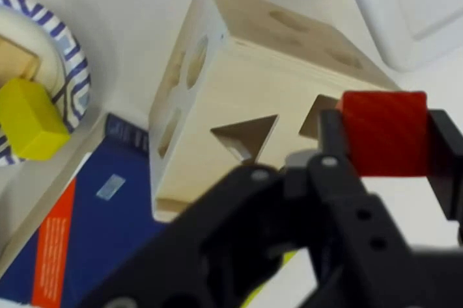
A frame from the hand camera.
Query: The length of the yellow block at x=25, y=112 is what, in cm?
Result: 6.7 cm
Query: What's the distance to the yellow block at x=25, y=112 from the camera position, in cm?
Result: 35.3 cm
